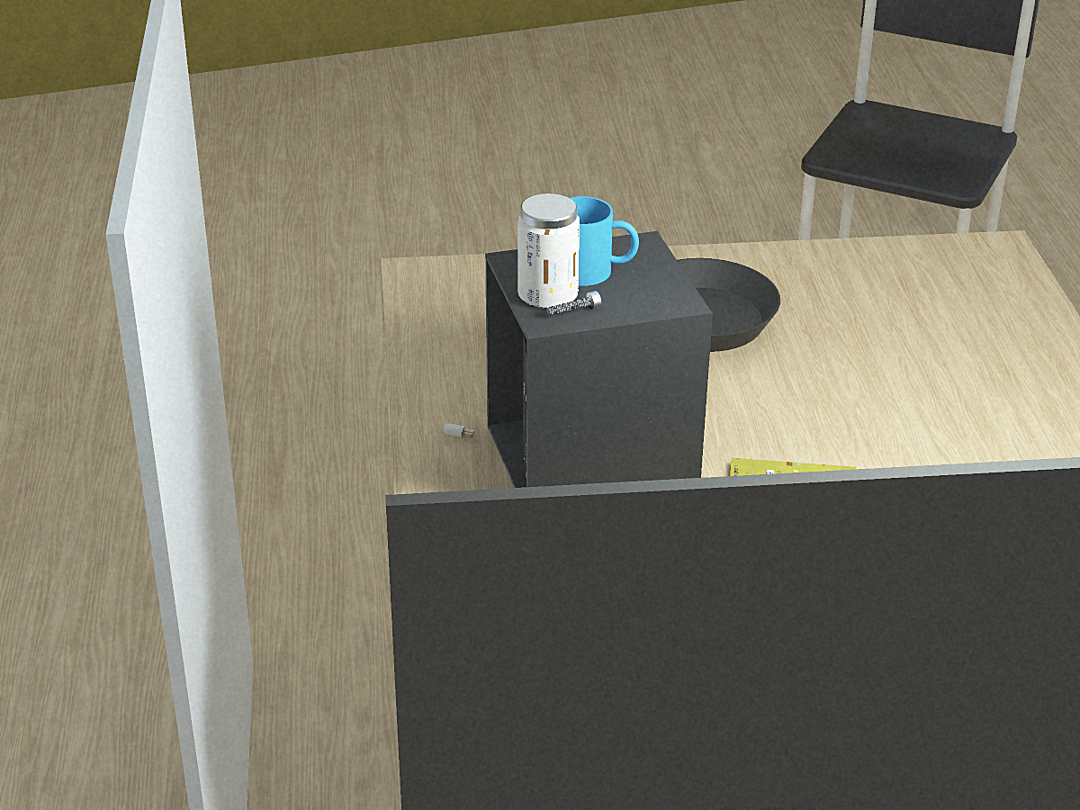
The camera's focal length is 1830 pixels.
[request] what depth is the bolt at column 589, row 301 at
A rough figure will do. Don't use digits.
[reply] two hundred forty centimetres
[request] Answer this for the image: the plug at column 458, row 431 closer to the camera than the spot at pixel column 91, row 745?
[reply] yes
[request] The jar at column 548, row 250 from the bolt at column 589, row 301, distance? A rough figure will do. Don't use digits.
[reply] nine centimetres
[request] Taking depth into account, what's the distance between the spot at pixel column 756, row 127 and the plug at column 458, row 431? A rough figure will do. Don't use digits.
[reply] three hundred fourteen centimetres
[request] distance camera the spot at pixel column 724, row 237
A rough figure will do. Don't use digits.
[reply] five hundred two centimetres
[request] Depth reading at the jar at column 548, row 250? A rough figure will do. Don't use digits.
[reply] two hundred thirty-six centimetres
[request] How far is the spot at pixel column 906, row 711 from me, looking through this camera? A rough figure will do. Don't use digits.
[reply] two hundred twenty-eight centimetres
